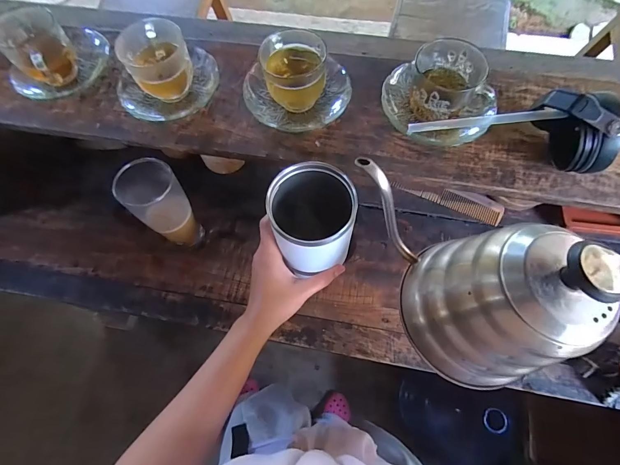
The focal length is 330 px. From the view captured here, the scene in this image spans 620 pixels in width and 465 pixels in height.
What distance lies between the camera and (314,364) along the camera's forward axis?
4.155 feet

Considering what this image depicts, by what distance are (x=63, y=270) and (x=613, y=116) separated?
73.7 cm

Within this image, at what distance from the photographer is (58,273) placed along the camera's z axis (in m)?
0.52

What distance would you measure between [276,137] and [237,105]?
8.2cm

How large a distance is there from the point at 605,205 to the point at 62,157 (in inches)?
32.59

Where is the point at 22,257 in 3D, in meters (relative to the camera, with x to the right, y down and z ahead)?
(-0.469, 0.041, 0.538)

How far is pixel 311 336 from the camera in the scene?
1.574ft

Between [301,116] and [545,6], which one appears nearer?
[301,116]

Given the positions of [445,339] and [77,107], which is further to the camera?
[77,107]

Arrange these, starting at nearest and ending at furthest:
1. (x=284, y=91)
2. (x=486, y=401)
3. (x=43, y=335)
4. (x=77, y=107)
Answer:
(x=284, y=91)
(x=77, y=107)
(x=486, y=401)
(x=43, y=335)

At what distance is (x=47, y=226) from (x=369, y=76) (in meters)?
0.57

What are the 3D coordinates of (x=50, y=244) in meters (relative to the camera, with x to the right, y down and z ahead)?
(-0.423, 0.019, 0.537)

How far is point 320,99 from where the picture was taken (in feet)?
1.48

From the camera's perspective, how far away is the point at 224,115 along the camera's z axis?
45.4 centimetres

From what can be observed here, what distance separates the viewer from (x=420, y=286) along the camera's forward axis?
0.988 ft

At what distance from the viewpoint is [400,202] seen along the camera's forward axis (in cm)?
56.1

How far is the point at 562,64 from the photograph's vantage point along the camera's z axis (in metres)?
0.68

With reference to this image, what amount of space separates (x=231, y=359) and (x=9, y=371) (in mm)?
1745

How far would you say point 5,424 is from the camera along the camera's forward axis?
147.2cm

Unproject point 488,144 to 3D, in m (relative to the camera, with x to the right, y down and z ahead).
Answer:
(0.228, -0.112, 0.420)

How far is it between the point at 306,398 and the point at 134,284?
0.96 meters

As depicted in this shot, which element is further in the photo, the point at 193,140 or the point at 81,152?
the point at 81,152

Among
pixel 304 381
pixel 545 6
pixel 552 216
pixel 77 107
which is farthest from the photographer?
pixel 545 6
